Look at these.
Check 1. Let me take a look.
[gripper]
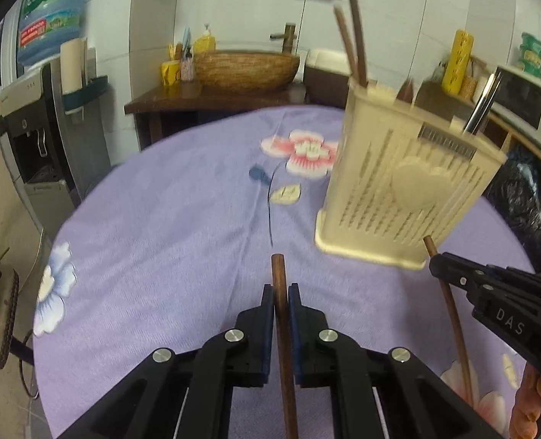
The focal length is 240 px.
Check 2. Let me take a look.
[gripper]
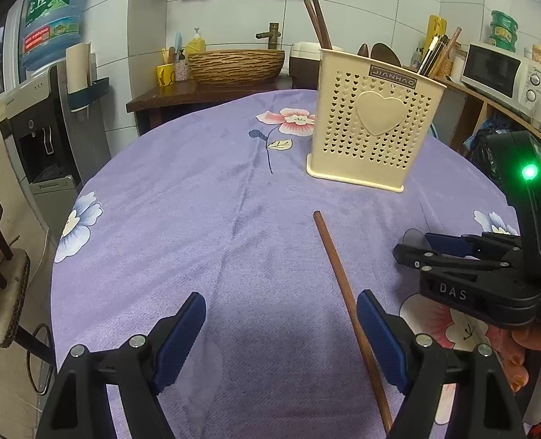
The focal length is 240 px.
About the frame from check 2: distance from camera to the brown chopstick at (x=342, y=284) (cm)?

16.7 cm or so.

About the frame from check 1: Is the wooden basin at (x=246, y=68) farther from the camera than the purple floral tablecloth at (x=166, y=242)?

Yes.

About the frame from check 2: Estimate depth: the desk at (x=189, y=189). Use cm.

Somewhere near 24.7 cm.

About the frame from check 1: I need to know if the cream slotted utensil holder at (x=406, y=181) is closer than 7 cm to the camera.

No.

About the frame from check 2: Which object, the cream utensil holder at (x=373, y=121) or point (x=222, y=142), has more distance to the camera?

Point (x=222, y=142), it's more distant.

